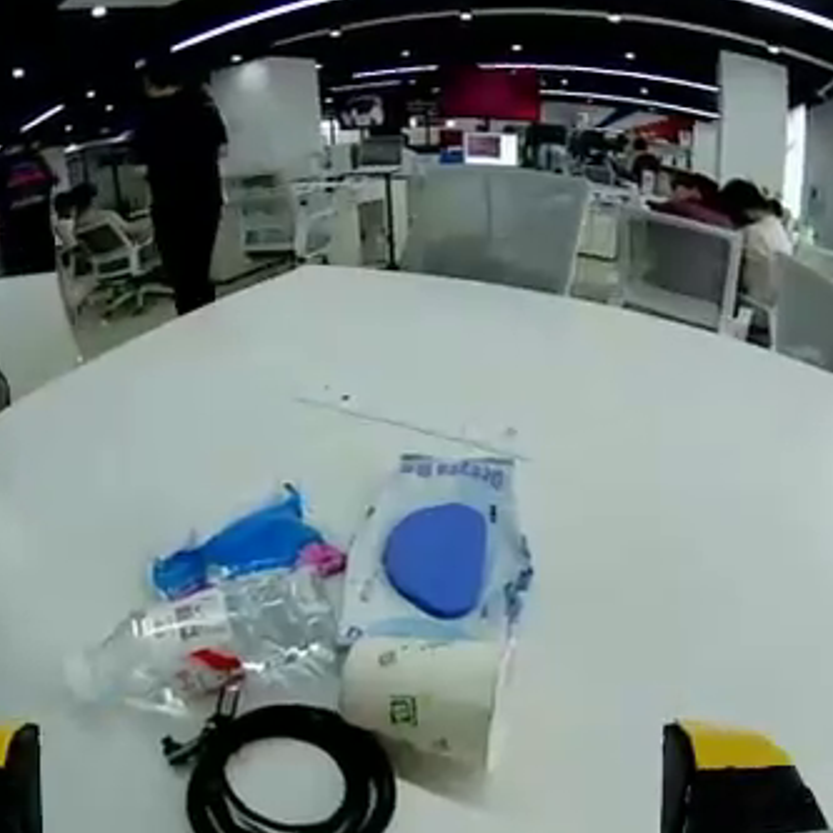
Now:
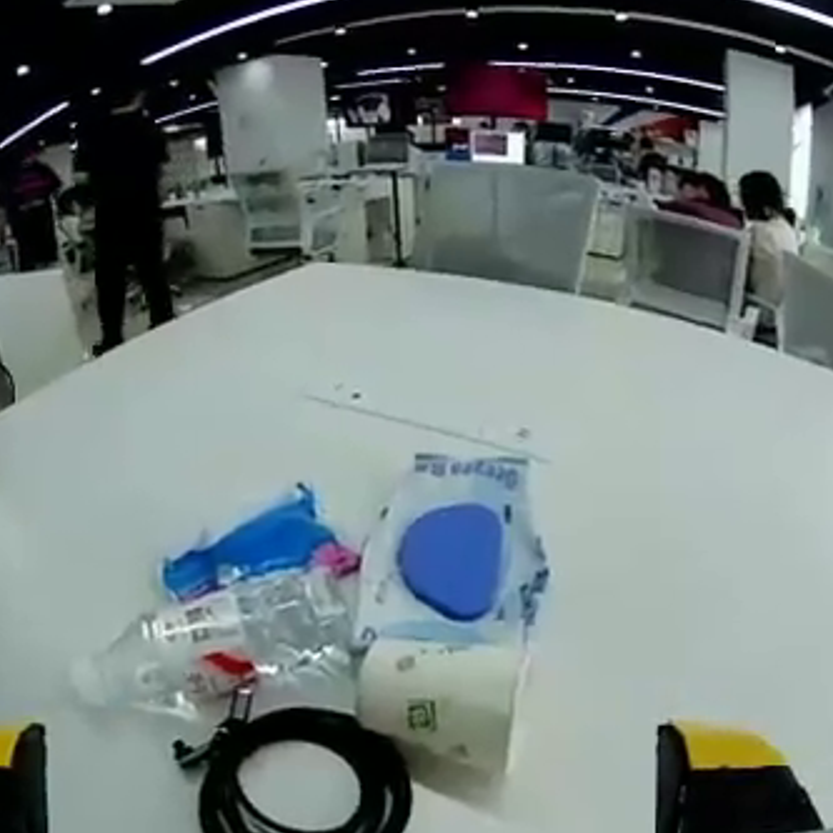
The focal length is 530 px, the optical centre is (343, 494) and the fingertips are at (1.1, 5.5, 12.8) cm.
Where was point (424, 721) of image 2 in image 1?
[405, 716]
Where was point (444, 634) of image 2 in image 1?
[427, 631]
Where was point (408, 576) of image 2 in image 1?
[393, 575]
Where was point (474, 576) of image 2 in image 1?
[458, 575]
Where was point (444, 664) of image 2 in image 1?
[425, 659]
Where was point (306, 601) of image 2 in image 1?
[291, 600]
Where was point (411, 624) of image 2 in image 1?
[395, 621]
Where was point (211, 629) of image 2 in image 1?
[199, 626]
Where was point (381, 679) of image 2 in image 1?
[364, 675]
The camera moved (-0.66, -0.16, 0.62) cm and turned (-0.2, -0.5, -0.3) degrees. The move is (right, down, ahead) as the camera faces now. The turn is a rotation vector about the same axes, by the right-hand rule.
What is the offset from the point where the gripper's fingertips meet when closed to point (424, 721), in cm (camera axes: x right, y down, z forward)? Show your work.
Match in image 1: (405, 716)
Lens distortion: significant, but it mostly cancels in the depth
Without the rotation = (405, 716) rotated by (0.2, 0.5, 0.3) degrees = (408, 714)
Parallax in x = 408 - 424 = -16 px
Pixels from centre = 408 - 343 = 65 px
Depth = (focal length * move right - pixels from centre * move ahead) / parallax = (530 * (-0.66) - 65 * 0.62) / (-16) = (-349.8 - 40.3) / (-16) = -390.1 / (-16) = 24.4 cm
Right of the camera: about 4.0 cm
Down from the camera: about 11.3 cm
From the fingertips = (right, down, depth) - fingertips = (4.0, 11.3, 24.4) - (1.1, 5.5, 12.8) = (2.9, 5.8, 11.6) cm
Would closing now pinch that exact spot? no
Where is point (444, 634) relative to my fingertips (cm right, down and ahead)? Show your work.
Match in image 1: (427, 631)
Lens distortion: too large to triangulate
Depth: about 33.3 cm
Right of the camera: about 6.5 cm
Down from the camera: about 9.1 cm
From the fingertips = (right, down, depth) - fingertips = (6.5, 9.1, 33.3) - (1.1, 5.5, 12.8) = (5.4, 3.6, 20.5) cm
Would closing now pinch that exact spot? no
